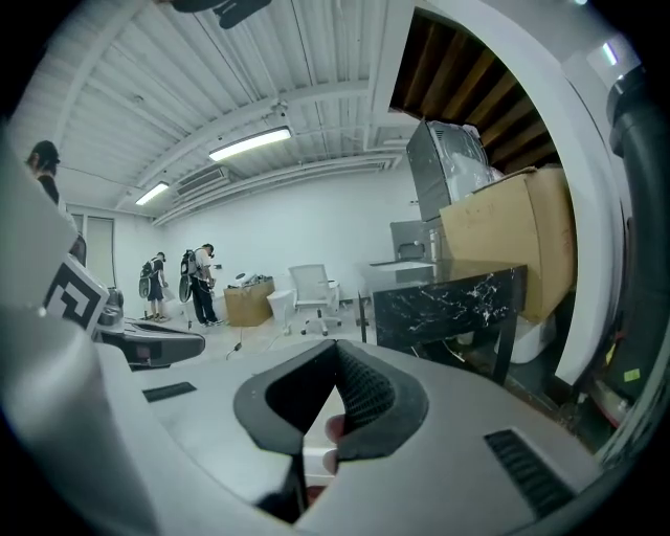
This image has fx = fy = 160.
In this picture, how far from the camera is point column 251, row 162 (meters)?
2.51
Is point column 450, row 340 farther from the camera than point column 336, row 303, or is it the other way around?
point column 336, row 303
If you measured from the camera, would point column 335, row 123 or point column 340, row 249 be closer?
point column 335, row 123
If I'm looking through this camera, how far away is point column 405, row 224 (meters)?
2.69
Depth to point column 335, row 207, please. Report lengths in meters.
2.90
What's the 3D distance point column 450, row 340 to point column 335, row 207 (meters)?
2.69
